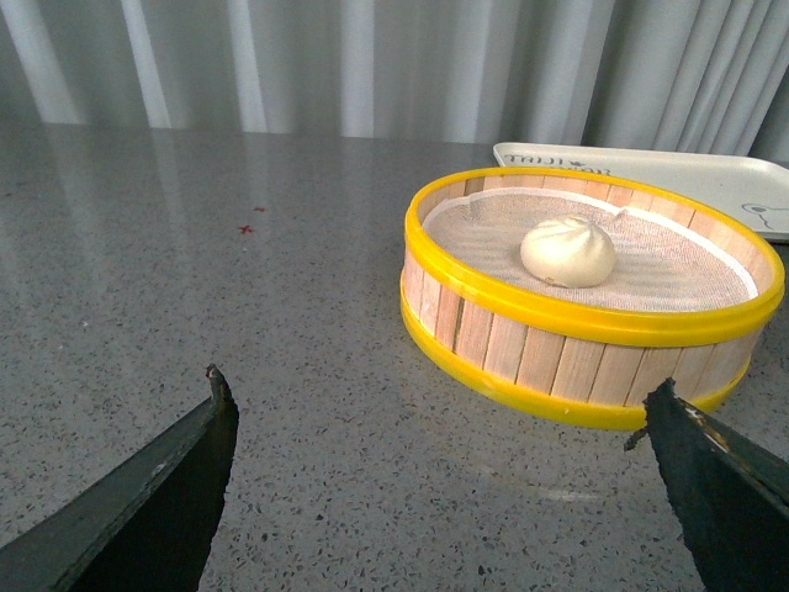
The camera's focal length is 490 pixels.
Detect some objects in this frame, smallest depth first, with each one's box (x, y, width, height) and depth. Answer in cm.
- round bamboo steamer basket: [401, 168, 383, 261]; 23.3 cm
- white steamed bun: [520, 216, 96, 71]; 30.0 cm
- white plastic tray: [493, 143, 296, 99]; 60.0 cm

